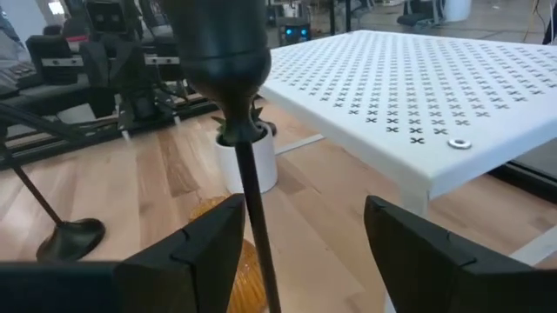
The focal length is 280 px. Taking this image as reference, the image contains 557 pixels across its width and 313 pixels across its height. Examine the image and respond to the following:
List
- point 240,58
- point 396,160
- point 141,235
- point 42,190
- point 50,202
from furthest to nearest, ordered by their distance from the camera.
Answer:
point 42,190, point 50,202, point 141,235, point 396,160, point 240,58

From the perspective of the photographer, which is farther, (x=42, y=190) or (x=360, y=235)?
(x=42, y=190)

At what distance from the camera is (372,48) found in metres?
0.321

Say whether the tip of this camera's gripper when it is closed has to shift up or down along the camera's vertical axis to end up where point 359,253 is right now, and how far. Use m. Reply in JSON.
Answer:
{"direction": "down", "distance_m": 0.072}

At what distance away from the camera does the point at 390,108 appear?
173 mm

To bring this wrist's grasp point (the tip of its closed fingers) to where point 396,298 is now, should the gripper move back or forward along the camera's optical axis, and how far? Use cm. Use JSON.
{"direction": "back", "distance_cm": 2.7}

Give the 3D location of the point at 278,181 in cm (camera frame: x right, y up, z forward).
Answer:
(-0.1, -3.1, 38.7)

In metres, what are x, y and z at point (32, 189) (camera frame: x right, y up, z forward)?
(-0.250, -0.031, 0.286)

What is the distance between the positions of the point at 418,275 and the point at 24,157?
68.7 cm

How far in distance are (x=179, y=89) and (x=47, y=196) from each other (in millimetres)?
372

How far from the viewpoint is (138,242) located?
31.8cm

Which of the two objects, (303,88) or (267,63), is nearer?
(267,63)

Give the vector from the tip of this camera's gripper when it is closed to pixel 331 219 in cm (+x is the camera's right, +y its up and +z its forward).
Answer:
(4.7, -4.9, 20.3)

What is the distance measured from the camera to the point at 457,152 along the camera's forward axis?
0.124 m

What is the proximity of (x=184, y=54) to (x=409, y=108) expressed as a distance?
0.142 meters

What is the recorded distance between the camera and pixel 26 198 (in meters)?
0.427

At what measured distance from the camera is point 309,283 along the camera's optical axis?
9.73 inches

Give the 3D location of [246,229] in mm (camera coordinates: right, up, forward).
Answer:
(-35, -79, 312)

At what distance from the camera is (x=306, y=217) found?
31.8 centimetres

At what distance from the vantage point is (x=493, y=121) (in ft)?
0.469

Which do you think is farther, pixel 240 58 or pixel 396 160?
pixel 396 160

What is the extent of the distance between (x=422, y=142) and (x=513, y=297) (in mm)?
99

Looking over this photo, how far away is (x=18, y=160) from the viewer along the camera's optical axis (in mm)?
524

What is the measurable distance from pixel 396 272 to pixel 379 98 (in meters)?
0.135

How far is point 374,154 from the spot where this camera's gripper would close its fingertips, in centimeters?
5.1

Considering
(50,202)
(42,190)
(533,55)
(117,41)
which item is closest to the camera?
(533,55)

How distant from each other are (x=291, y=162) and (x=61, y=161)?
1.430ft
